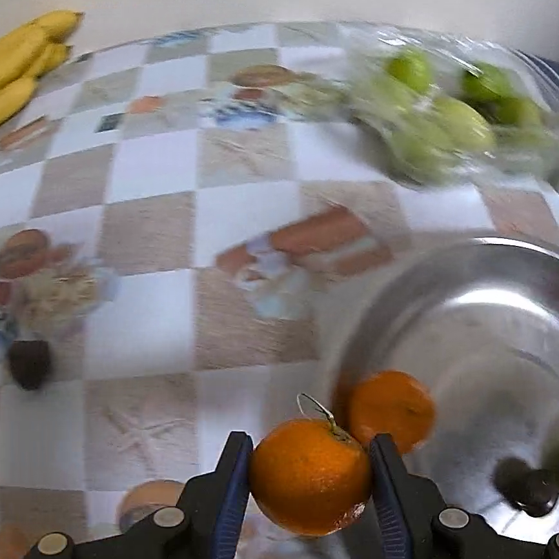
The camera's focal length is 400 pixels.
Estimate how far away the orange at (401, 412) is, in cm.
18.1
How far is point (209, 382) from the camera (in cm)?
20.0
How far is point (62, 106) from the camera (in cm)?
27.6
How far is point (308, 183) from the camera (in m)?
0.25
